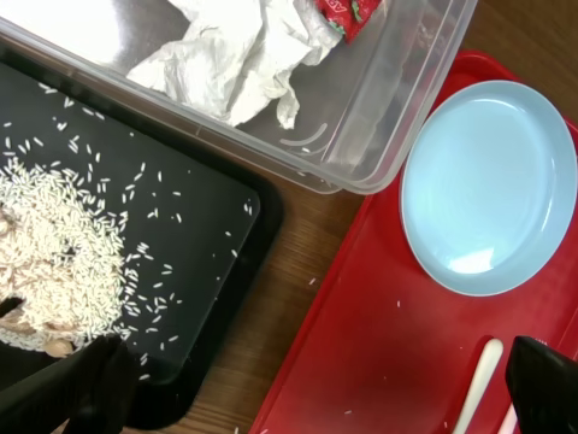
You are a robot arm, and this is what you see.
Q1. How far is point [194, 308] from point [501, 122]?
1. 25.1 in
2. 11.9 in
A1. 2. 11.9 in

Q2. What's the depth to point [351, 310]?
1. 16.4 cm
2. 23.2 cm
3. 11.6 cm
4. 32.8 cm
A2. 4. 32.8 cm

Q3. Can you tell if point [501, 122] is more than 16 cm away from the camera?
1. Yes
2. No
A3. 1. Yes

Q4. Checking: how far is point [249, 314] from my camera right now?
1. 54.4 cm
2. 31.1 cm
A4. 2. 31.1 cm

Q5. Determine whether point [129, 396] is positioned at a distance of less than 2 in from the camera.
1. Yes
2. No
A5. 2. No

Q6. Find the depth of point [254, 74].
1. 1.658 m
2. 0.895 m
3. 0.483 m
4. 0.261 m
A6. 4. 0.261 m

